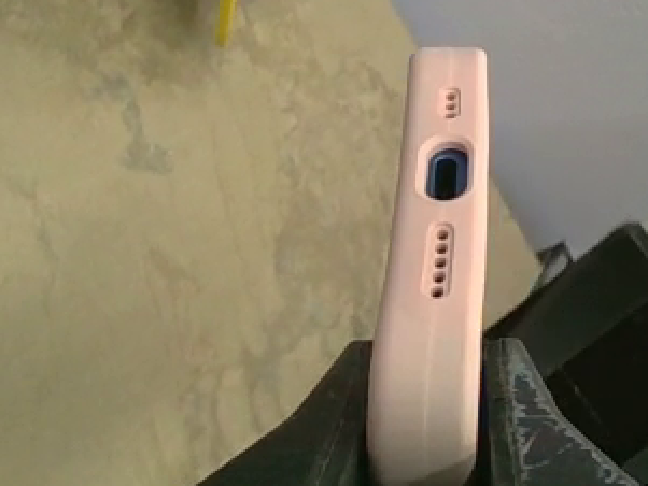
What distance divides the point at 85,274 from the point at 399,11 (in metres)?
0.467

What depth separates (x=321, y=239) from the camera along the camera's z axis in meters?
0.582

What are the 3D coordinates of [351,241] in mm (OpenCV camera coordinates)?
(20, -1, 605)

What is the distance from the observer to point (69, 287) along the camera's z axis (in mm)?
430

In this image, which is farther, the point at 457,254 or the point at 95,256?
the point at 95,256

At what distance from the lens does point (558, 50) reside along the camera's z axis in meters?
0.760

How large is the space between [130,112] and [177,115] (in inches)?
1.27

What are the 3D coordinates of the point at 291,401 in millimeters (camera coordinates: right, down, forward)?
(-15, 84, 509)

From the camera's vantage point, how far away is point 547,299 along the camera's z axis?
0.876 feet

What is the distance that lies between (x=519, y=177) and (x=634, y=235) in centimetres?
57.9

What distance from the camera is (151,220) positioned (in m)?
0.482

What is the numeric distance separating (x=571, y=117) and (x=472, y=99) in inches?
26.93

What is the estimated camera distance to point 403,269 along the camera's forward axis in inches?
4.29

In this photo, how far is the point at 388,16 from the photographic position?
76.4cm

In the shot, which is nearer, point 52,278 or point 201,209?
point 52,278

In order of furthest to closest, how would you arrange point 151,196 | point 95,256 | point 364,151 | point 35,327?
point 364,151 > point 151,196 > point 95,256 > point 35,327

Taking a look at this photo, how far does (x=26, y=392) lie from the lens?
0.396 metres
